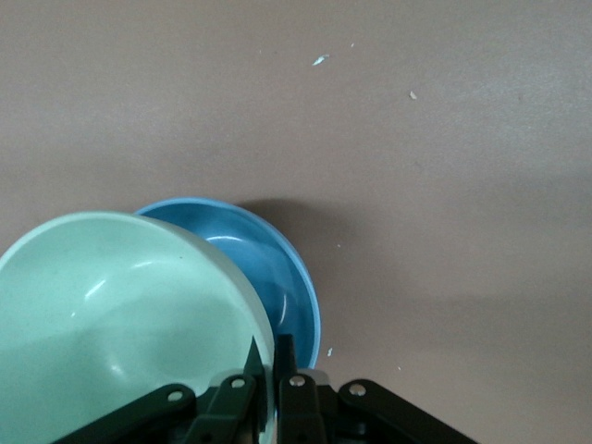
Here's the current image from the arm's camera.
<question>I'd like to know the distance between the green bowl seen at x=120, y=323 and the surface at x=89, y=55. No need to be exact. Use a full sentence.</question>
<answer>The green bowl seen at x=120, y=323 and the surface at x=89, y=55 are 174 mm apart.</answer>
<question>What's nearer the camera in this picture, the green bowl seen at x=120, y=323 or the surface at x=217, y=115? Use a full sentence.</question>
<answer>Of the surface at x=217, y=115 and the green bowl seen at x=120, y=323, the one nearer the lens is the green bowl seen at x=120, y=323.</answer>
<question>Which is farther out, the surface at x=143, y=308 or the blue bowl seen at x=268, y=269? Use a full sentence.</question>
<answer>Between the surface at x=143, y=308 and the blue bowl seen at x=268, y=269, the more distant from the lens is the blue bowl seen at x=268, y=269.</answer>
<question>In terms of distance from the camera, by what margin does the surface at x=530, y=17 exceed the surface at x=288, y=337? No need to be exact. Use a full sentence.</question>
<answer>Taking the surface at x=288, y=337 as the reference, the surface at x=530, y=17 is farther away by 29 mm.</answer>
